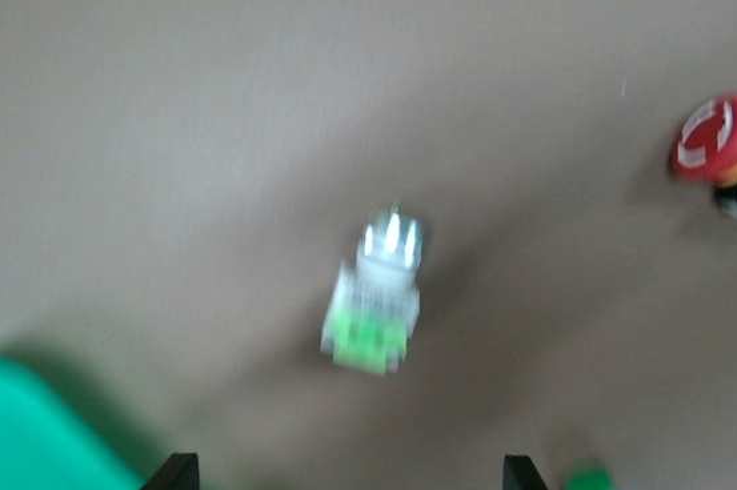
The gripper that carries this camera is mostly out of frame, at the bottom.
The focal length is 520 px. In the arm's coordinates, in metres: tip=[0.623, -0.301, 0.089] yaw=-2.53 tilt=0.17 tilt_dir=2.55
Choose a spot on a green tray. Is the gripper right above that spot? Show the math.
Green tray: pixel (36, 473)
Where the gripper would land: (352, 364)
Error right in the picture ≈ -0.167 m
Error up in the picture ≈ -0.062 m
Picture right, in the arm's axes = (cos(yaw), sin(yaw)) = (cos(-2.53), sin(-2.53)) = (-0.819, -0.574)
Picture up, in the arm's axes = (-sin(yaw), cos(yaw)) = (0.574, -0.819)
Move = error right · picture right + error up · picture up = -0.167 · (-0.819, -0.574) + (-0.062) · (0.574, -0.819) = (0.101, 0.147) m
Target = tip + move = (0.623, -0.301) + (0.101, 0.147) = (0.724, -0.154) m
Length of the move = √(0.101² + 0.147²) = 0.178 m
Lined up (within 0.02 m)? 0.178 ≥ 0.02, so no
